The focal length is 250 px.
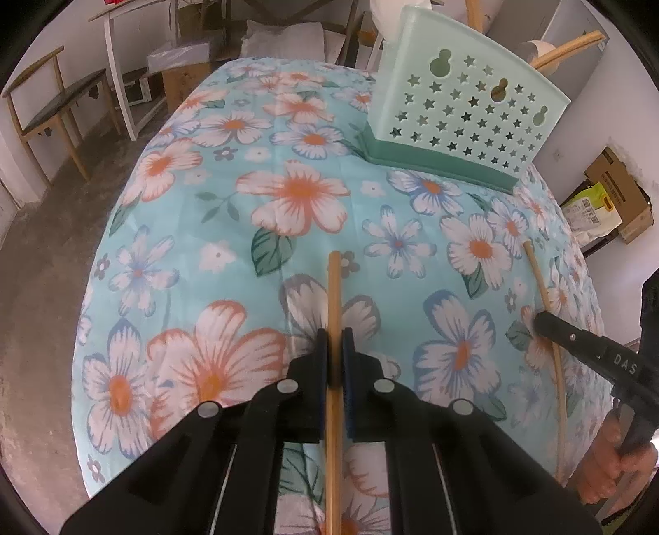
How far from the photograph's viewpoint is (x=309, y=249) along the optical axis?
0.449ft

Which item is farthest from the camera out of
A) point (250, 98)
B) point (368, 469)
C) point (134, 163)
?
point (134, 163)

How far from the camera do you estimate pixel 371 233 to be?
153 mm

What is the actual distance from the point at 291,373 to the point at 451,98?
21.0 cm

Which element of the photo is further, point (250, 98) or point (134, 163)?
point (134, 163)

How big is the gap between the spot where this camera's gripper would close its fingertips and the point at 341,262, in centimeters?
4.4

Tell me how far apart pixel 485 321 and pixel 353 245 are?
98 mm

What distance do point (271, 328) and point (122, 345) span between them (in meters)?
0.082

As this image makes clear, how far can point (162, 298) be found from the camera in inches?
4.20

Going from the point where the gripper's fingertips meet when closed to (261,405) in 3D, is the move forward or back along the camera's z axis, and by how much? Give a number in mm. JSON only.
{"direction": "back", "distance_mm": 63}

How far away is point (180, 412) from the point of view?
0.086 meters

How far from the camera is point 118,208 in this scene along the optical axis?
12.6cm

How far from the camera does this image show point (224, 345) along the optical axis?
0.104m

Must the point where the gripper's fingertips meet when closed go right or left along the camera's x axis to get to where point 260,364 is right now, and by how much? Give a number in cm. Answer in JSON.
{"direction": "left", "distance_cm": 3.0}

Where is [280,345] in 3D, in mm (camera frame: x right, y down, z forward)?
(-22, 30, 109)

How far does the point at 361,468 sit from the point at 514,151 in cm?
28.2

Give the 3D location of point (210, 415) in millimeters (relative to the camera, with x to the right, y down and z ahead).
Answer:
(-36, 42, 62)

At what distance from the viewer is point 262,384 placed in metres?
0.100

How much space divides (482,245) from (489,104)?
0.121 meters

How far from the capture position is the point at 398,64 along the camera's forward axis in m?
0.124

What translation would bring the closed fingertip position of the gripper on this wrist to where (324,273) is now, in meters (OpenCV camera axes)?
(-0.003, -0.037, 0.002)

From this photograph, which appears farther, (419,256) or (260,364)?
(419,256)

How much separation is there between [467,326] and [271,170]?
160 millimetres

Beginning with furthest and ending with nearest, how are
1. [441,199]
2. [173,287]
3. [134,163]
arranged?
[134,163] → [441,199] → [173,287]

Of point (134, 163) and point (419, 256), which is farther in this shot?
point (134, 163)

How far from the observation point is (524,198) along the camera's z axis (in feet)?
0.724

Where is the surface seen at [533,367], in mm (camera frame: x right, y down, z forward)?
(150, 66, 132)
